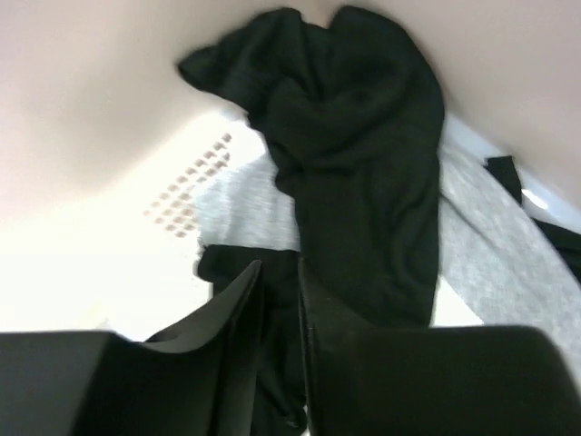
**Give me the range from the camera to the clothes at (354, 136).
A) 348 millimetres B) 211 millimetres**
B) 211 millimetres

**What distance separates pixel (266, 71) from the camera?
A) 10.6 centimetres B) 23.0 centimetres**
B) 23.0 centimetres

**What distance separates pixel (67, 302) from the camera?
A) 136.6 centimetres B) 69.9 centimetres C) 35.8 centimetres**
C) 35.8 centimetres

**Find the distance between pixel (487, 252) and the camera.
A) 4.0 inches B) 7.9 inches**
B) 7.9 inches

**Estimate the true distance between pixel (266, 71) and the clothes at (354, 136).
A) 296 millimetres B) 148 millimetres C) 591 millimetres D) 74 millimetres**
D) 74 millimetres

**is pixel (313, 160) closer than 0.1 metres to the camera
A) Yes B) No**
B) No

